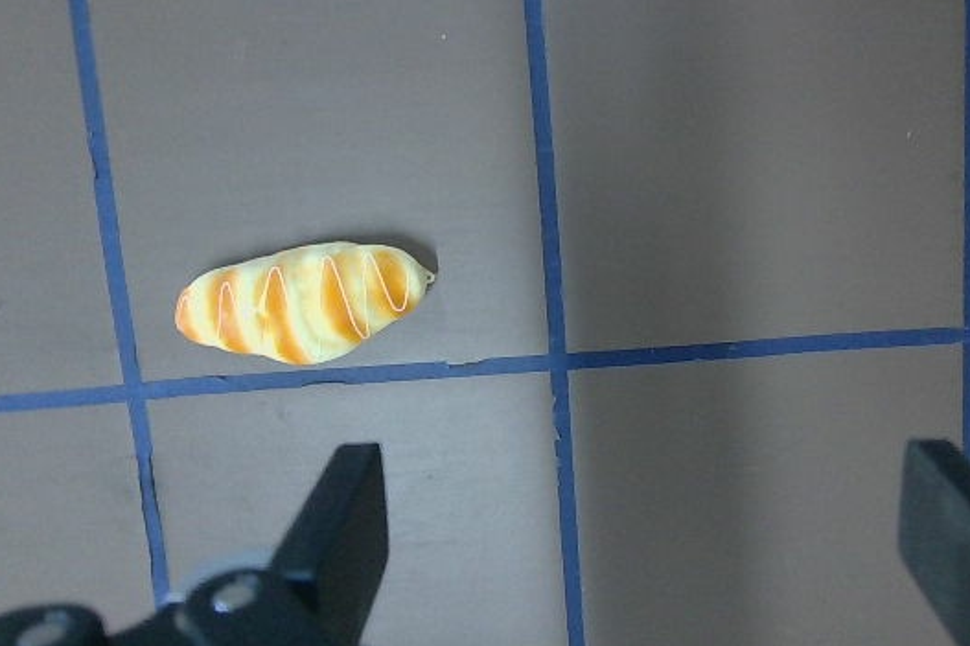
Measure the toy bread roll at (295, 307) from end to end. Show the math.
True span ≈ 13.5 cm
Edge pixels: (184, 335), (431, 274)
Span in pixels = √((431 − 184)² + (335 − 274)²) = 254 px
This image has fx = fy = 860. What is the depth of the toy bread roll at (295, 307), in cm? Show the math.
Depth = focal length × true span ÷ span in pixels = 860 × 13.5 ÷ 254 = 45.7 cm
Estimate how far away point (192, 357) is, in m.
0.483
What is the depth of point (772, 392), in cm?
49.9
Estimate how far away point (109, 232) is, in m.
0.471
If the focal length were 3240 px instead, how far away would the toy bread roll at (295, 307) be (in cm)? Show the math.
Depth = focal length × true span ÷ span in pixels = 3240 × 13.5 ÷ 254 = 172.2 cm
